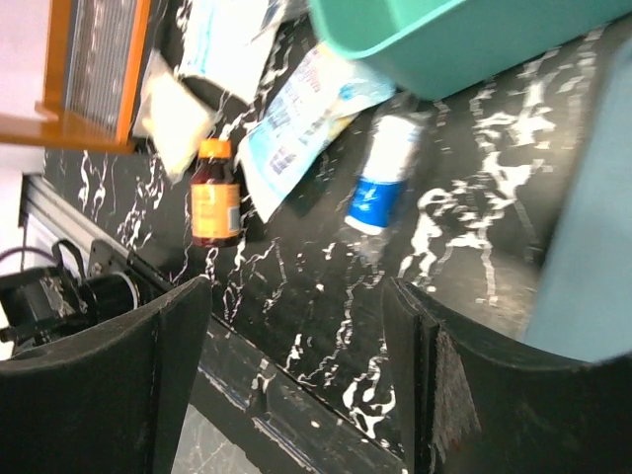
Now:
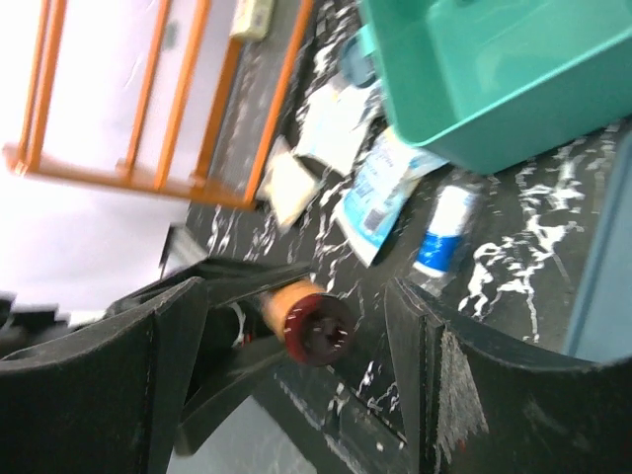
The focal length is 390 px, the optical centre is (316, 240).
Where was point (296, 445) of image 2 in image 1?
[219, 428]
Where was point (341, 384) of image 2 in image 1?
[264, 359]
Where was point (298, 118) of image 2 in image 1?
[180, 24]
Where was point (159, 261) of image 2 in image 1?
[17, 219]
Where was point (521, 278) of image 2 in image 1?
[476, 231]
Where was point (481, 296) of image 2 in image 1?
[427, 254]
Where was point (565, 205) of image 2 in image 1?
[530, 139]
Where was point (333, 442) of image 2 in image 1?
[261, 424]
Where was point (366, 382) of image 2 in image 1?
[295, 357]
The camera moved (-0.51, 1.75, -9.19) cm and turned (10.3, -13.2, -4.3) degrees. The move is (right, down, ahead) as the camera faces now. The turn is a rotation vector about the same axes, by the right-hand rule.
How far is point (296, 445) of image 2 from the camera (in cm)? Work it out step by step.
Match in image 1: (219, 428)
Lens distortion: small
Corrected for the turn = (219, 428) rotated by (-10.3, 13.2, 4.3) degrees = (288, 509)
Shift in y = 509 − 445 = 64 px
Pixels from centre = 509 − 240 = 269 px
Depth = (focal length × move down − pixels from centre × move ahead) ÷ shift = (390 × 1.75 − 269 × (-9.19)) ÷ 64 = (682.5 − (-2472.11)) ÷ 64 = 3154.61 ÷ 64 = 49.3 cm
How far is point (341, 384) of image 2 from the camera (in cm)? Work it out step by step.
Match in image 1: (264, 359)
Lens distortion: small
Corrected for the turn = (264, 359) rotated by (-10.3, 13.2, 4.3) degrees = (342, 439)
Shift in y = 439 − 384 = 55 px
Pixels from centre = 439 − 240 = 199 px
Depth = (focal length × move down − pixels from centre × move ahead) ÷ shift = (390 × 1.75 − 199 × (-9.19)) ÷ 55 = (682.5 − (-1828.81)) ÷ 55 = 2511.31 ÷ 55 = 45.7 cm
